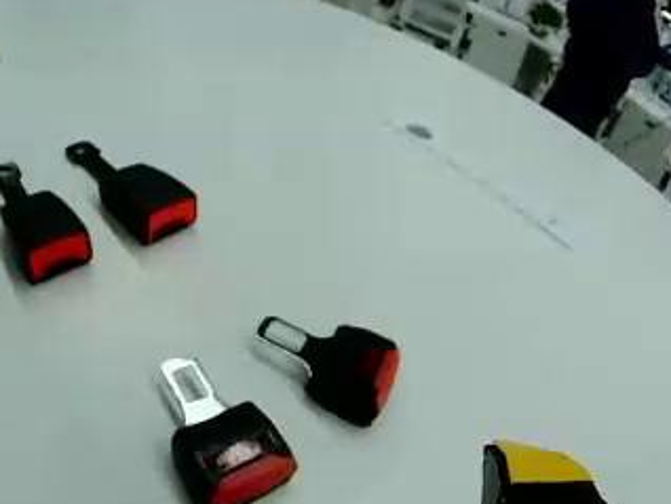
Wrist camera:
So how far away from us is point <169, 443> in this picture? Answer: around 21.0 centimetres
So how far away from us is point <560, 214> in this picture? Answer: around 56.1 centimetres
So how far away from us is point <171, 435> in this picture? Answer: around 21.4 centimetres
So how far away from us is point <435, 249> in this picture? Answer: around 40.7 centimetres
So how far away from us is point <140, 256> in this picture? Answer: around 29.8 centimetres
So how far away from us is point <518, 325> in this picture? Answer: around 36.7 centimetres
